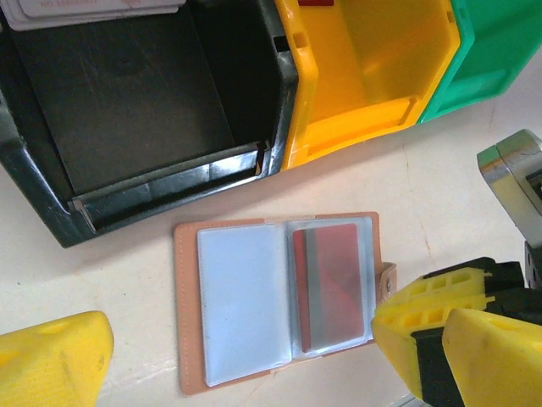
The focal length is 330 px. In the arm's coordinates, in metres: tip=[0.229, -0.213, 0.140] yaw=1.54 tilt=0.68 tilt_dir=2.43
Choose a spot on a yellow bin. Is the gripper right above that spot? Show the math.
Yellow bin: pixel (373, 58)
Where the gripper would land: (185, 273)
Gap right in the picture ≈ 0.135 m
Gap up in the picture ≈ 0.152 m
Picture right, in the arm's axes = (cos(yaw), sin(yaw)) = (cos(1.54), sin(1.54)) = (0.031, 1.000)
Picture up, in the arm's axes = (-sin(yaw), cos(yaw)) = (-1.000, 0.031)
Move = gap right · picture right + gap up · picture up = 0.135 · (0.031, 1.000) + 0.152 · (-1.000, 0.031) = (-0.148, 0.140) m
Target = tip + move = (0.229, -0.213) + (-0.148, 0.140) = (0.081, -0.073) m
Length of the move = √((-0.148)² + 0.140²) = 0.204 m
Lined up (within 0.02 m)? 0.204 ≥ 0.02, so no
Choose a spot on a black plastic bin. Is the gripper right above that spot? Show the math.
Black plastic bin: pixel (134, 118)
Where the gripper would land: (185, 273)
Gap right in the picture ≈ -0.031 m
Gap up in the picture ≈ 0.091 m
Picture right, in the arm's axes = (cos(yaw), sin(yaw)) = (cos(1.54), sin(1.54)) = (0.031, 1.000)
Picture up, in the arm's axes = (-sin(yaw), cos(yaw)) = (-1.000, 0.031)
Move = gap right · picture right + gap up · picture up = -0.031 · (0.031, 1.000) + 0.091 · (-1.000, 0.031) = (-0.092, -0.028) m
Target = tip + move = (0.229, -0.213) + (-0.092, -0.028) = (0.137, -0.241) m
Length of the move = √((-0.092)² + (-0.028)²) = 0.096 m
Lined up (within 0.02 m)? 0.096 ≥ 0.02, so no
